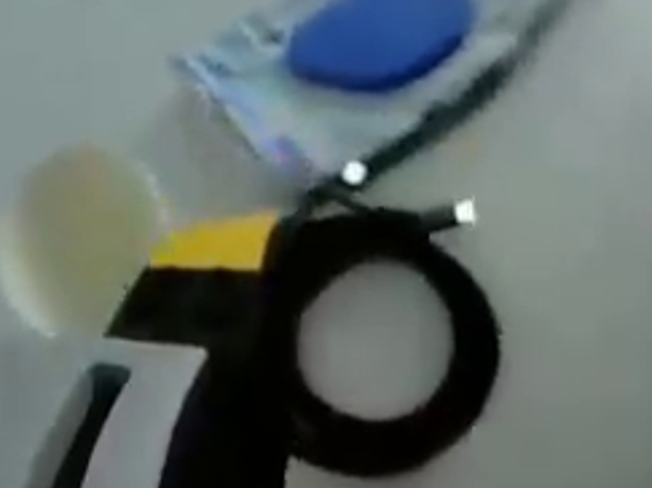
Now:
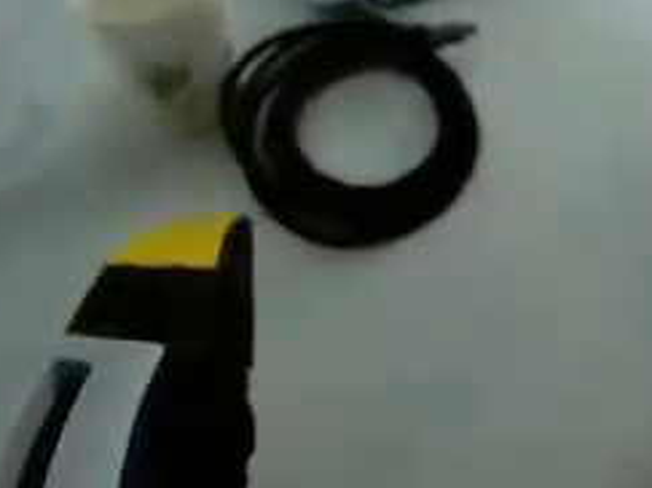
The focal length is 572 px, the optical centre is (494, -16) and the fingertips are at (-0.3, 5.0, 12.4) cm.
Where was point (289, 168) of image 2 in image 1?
[300, 401]
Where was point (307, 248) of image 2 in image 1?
[330, 476]
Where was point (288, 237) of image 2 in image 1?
[310, 467]
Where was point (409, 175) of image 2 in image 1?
[429, 401]
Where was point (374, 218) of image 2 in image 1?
[397, 447]
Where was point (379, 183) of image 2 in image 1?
[399, 415]
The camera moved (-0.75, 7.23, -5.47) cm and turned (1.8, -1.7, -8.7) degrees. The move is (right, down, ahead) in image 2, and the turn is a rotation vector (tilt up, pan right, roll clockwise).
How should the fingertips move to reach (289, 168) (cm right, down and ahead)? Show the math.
Match in image 1: (300, 401)
Lens distortion: too large to triangulate
Depth by eye ≈ 20.9 cm
Right of the camera ≈ -8.2 cm
Down from the camera ≈ 7.3 cm
Offset = (right, down, depth) − fingertips = (-8.2, 7.3, 20.9) − (-0.3, 5.0, 12.4) = (-7.9, 2.3, 8.5) cm
If I closed now, would that point be between the fingertips? no
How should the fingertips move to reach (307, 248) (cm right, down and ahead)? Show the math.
Match in image 1: (330, 476)
Lens distortion: too large to triangulate
Depth by eye ≈ 19.3 cm
Right of the camera ≈ -7.2 cm
Down from the camera ≈ 10.1 cm
Offset = (right, down, depth) − fingertips = (-7.2, 10.1, 19.3) − (-0.3, 5.0, 12.4) = (-6.9, 5.1, 6.9) cm
If I closed now, would that point be between the fingertips? no
